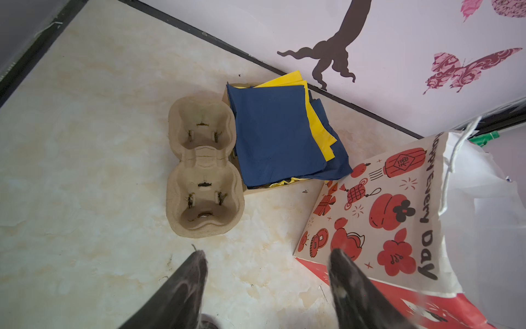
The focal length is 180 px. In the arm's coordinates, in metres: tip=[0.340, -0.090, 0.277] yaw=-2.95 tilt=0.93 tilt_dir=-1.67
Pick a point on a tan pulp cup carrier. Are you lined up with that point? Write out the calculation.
Tan pulp cup carrier: pixel (205, 200)
Going straight down, the gripper lands at: (210, 249)
Error right in the image ≈ -0.019 m
Error up in the image ≈ 0.069 m
Image right, in the arm's axes = (cos(yaw), sin(yaw)) = (cos(-2.95), sin(-2.95)) = (-0.982, -0.190)
Image up, in the arm's axes = (-sin(yaw), cos(yaw)) = (0.190, -0.982)
Move = error right × image right + error up × image up = -0.019 × (-0.982, -0.190) + 0.069 × (0.190, -0.982) = (0.032, -0.064) m
Goal = tip + move = (0.340, -0.090) + (0.032, -0.064) = (0.372, -0.154) m
Length of the move = √(0.032² + (-0.064)²) = 0.072 m
Lined up (within 0.02 m)? 0.072 ≥ 0.02, so no
